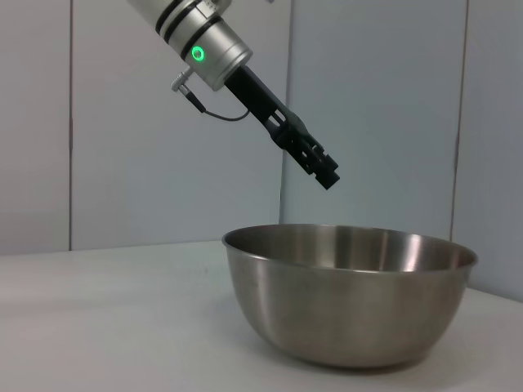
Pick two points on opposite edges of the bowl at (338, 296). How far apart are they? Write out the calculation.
Real span ≈ 17.7 cm
Opposite edges: (235, 288), (458, 305)
Span in the image = sqrt((458 - 235)^2 + (305 - 288)^2) = 224 px
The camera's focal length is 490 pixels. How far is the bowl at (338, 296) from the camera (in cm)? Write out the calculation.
Depth = focal length * real span / span in the image = 490 * 17.7 / 224 = 38.7 cm
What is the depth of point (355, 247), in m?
0.541
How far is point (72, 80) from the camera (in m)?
0.785
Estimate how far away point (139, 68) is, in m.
0.839
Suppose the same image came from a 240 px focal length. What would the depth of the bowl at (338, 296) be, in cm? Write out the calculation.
Depth = focal length * real span / span in the image = 240 * 17.7 / 224 = 19.0 cm
